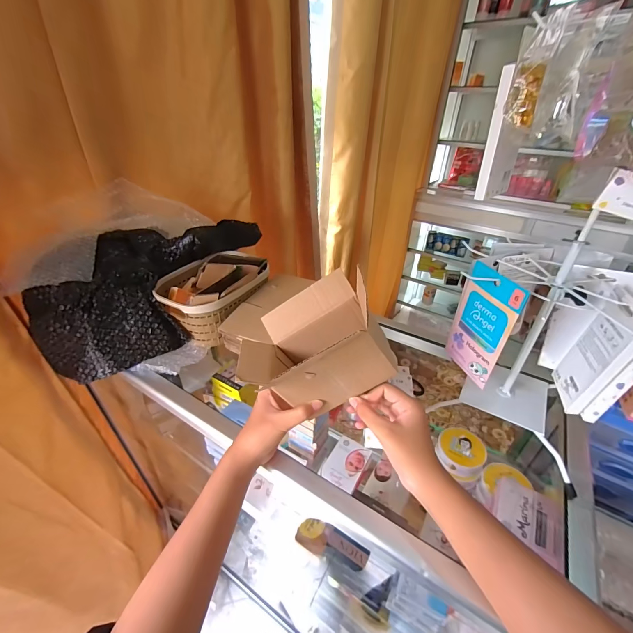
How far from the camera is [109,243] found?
2.002 ft

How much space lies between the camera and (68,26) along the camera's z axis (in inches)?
20.40

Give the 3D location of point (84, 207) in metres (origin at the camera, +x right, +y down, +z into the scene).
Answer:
(-0.491, -0.230, 0.662)

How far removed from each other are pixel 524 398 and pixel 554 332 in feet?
0.339

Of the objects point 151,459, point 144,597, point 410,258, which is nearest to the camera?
point 144,597

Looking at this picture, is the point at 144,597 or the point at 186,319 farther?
the point at 186,319

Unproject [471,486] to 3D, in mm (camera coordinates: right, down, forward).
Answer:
(291, 317, 584)

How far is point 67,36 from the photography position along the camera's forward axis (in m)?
0.523

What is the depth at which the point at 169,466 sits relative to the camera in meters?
1.067

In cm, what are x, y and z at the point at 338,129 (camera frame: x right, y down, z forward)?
(7.5, -62.5, 104.7)

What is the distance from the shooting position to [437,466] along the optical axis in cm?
32.7

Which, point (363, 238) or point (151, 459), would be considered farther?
point (363, 238)

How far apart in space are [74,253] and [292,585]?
48.62 inches

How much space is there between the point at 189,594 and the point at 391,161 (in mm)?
1474

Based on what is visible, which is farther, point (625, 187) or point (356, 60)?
point (356, 60)

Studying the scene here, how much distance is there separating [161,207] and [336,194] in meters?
0.671

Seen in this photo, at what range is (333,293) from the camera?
404 millimetres

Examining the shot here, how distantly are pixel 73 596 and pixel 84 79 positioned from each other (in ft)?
3.506

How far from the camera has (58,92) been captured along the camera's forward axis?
21.54 inches

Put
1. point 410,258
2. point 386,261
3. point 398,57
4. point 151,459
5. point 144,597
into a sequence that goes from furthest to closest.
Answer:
point 410,258 → point 386,261 → point 398,57 → point 151,459 → point 144,597

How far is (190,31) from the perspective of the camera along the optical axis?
61.5 cm

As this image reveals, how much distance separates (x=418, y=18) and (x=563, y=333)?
124.3 cm

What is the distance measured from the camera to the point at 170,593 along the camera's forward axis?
0.988ft
